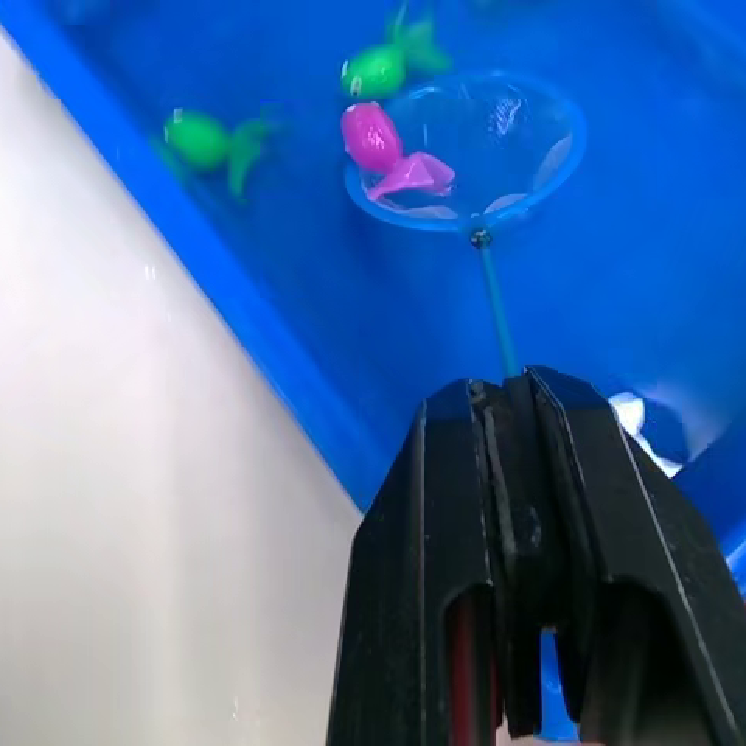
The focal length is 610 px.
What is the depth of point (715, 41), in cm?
20.3
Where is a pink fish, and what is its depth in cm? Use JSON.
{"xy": [373, 146], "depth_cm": 17.6}
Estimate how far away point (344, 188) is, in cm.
19.6
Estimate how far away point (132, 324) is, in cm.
21.0
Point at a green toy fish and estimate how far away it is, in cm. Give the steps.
Pixel: (373, 76)
Endpoints: (342, 78), (432, 33)
Size in pixels = sqrt((432 - 342)^2 + (78 - 33)^2) = 101 px
Actual size: about 3.6 cm
Distance = focal length * actual size / size in pixels = 610 * 3.6 / 101 = 21.7 cm
